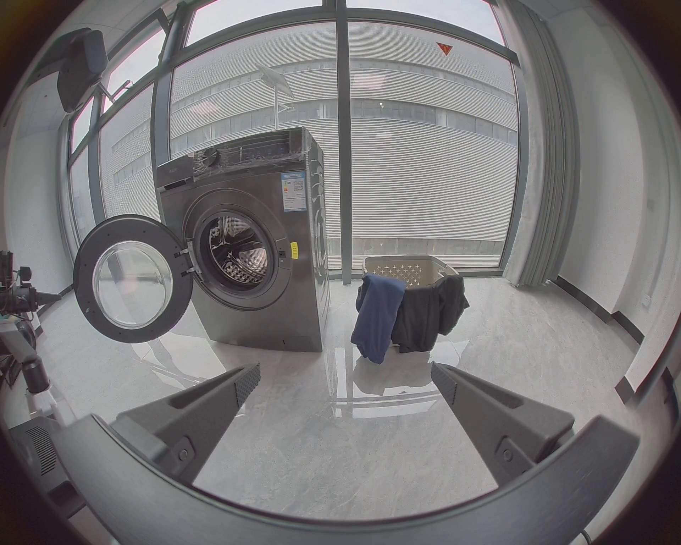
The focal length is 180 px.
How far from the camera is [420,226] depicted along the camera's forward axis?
4.274ft

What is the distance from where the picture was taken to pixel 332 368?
2.299 ft

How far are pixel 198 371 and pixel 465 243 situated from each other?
1.937m

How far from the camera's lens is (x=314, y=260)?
0.593 m

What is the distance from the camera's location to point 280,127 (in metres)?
0.985

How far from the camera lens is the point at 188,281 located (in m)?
0.577

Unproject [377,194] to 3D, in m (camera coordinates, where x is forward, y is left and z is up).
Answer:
(1.212, -0.256, 0.539)

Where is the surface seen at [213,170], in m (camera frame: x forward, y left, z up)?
(0.445, 0.384, 0.307)

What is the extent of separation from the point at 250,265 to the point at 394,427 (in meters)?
0.916

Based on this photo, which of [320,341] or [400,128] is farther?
[400,128]

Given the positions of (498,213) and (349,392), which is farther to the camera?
(498,213)

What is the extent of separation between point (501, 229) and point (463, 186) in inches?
22.89

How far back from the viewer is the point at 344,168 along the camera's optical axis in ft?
3.278

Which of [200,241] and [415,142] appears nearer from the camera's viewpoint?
[200,241]

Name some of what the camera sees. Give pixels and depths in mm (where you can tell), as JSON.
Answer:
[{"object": "curtain", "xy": [546, 155]}, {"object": "basket", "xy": [411, 269], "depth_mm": 883}]

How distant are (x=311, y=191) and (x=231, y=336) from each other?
2.364 feet

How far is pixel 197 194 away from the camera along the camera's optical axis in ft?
1.582

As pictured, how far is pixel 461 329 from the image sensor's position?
847 mm
